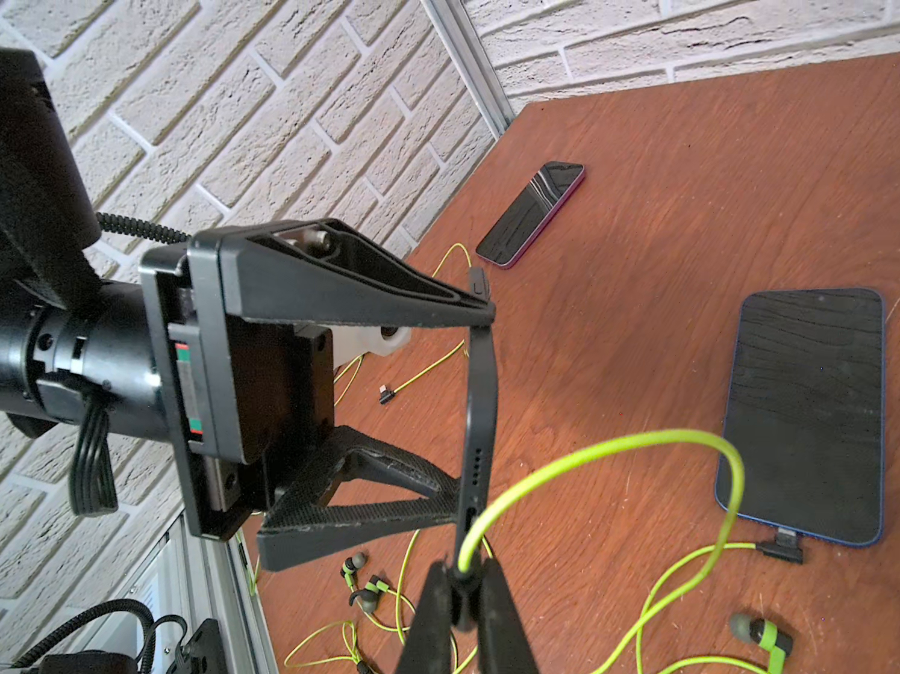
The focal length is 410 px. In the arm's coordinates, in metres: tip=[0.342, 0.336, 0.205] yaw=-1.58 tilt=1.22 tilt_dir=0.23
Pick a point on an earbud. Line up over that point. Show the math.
Earbud: at (758, 630)
Where the gripper would land: (470, 586)
Error right in the image ≈ 0.050 m
Error up in the image ≈ 0.007 m (measured in the arm's xy plane; from this camera angle, the point appears below the landing spot)
Image right, in the arm's axes = (cos(yaw), sin(yaw)) = (cos(-1.58), sin(-1.58)) = (-0.009, -1.000)
Image up, in the arm's axes = (-sin(yaw), cos(yaw)) = (1.000, -0.009)
Move = error right × image right + error up × image up = 0.050 × (-0.009, -1.000) + 0.007 × (1.000, -0.009) = (0.007, -0.050) m
New position = tip + move = (0.342, 0.336) + (0.007, -0.050) = (0.349, 0.286) m
Distance to move = √(0.007² + (-0.050)²) = 0.050 m
Lined up already (within 0.02 m)? 0.050 ≥ 0.02, so no
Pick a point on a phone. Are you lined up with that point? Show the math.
Phone: at (806, 389)
Where the gripper would land: (470, 586)
Error right in the image ≈ 0.117 m
Error up in the image ≈ 0.116 m
Image right, in the arm's axes = (cos(yaw), sin(yaw)) = (cos(-1.58), sin(-1.58)) = (-0.009, -1.000)
Image up, in the arm's axes = (-sin(yaw), cos(yaw)) = (1.000, -0.009)
Move = error right × image right + error up × image up = 0.117 × (-0.009, -1.000) + 0.116 × (1.000, -0.009) = (0.115, -0.118) m
New position = tip + move = (0.342, 0.336) + (0.115, -0.118) = (0.457, 0.218) m
Distance to move = √(0.115² + (-0.118)²) = 0.165 m
Lined up (within 0.02 m)? 0.165 ≥ 0.02, so no
